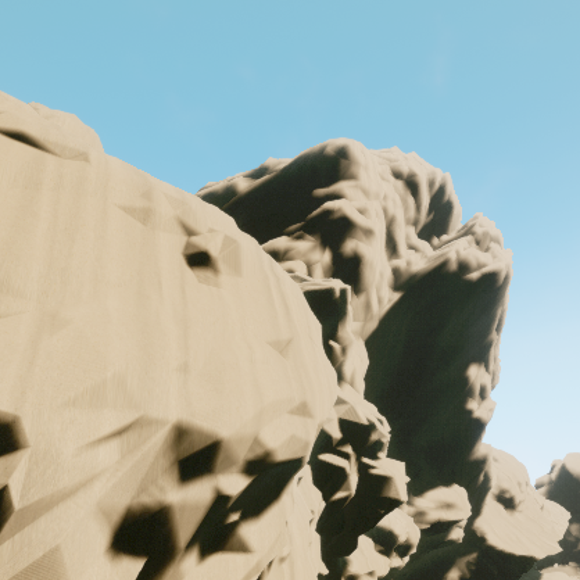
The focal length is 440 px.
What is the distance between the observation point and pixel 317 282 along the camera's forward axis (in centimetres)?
1881

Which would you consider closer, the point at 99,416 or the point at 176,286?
the point at 99,416

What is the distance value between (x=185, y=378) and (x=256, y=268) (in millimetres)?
4797

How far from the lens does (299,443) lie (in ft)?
28.2

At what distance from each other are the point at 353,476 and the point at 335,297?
7349mm

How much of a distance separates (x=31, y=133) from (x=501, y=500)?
48.2 meters

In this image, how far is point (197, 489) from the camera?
22.2 ft

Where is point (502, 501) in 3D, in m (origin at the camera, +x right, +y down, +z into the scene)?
(21.57, 21.42, 41.69)

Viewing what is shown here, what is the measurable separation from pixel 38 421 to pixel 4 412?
0.37 m

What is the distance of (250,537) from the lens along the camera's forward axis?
25.5ft

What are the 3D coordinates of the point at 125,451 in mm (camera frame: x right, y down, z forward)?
(-2311, 2316, 6295)

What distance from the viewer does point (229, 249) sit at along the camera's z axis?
1132 centimetres

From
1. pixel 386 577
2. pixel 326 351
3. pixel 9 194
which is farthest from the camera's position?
pixel 386 577

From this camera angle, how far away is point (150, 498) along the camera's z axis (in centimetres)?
627

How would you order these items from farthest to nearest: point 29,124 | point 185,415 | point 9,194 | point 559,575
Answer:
1. point 559,575
2. point 29,124
3. point 9,194
4. point 185,415

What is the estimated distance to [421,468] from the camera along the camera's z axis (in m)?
33.0

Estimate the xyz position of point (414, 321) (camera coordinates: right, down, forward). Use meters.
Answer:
(9.35, 2.42, 32.45)

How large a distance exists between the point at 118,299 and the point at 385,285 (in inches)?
939

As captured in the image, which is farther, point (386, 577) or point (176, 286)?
point (386, 577)

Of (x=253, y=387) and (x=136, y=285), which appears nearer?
(x=253, y=387)

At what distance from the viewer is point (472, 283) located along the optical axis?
108 feet

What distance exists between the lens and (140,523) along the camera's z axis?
6201 millimetres

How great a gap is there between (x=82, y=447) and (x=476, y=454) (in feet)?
127
